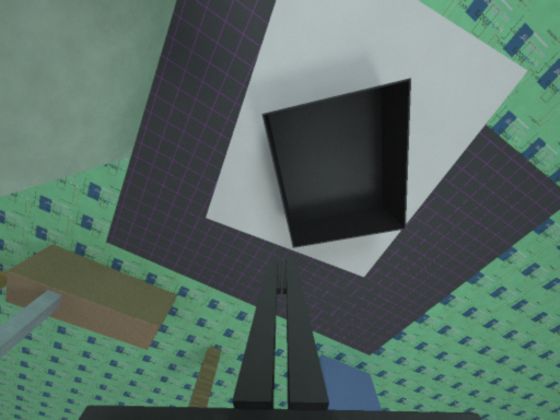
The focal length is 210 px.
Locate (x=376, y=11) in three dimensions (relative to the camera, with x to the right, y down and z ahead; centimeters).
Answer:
(12.8, -26.3, 28.3)

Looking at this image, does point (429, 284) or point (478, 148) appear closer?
point (478, 148)

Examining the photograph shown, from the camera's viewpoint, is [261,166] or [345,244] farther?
[345,244]

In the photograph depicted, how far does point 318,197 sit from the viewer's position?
0.394 m

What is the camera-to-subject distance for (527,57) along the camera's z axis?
85.1 centimetres

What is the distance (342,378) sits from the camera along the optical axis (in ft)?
5.277

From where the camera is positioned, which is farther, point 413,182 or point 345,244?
point 345,244

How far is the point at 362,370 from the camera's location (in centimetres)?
177.1

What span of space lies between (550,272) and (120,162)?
8.311ft

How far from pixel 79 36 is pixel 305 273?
0.647 meters

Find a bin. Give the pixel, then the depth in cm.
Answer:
(342, 163), 36.7 cm

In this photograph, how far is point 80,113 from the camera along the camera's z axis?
49.2 centimetres

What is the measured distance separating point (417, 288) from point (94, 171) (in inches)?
56.55

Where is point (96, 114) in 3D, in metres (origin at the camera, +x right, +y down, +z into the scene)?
(-0.460, -0.240, 0.537)

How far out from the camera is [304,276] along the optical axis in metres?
0.480

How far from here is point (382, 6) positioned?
281 millimetres

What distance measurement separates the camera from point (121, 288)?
1.286 m

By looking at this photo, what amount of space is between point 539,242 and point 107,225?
246.0 centimetres
